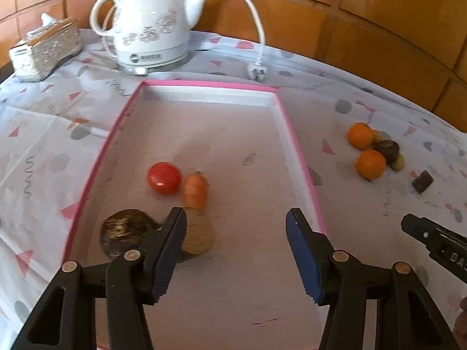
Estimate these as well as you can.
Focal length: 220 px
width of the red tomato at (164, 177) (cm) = 3.1
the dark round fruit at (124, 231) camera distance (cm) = 13.2
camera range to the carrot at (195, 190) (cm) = 17.8
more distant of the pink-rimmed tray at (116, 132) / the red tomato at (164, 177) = pink-rimmed tray
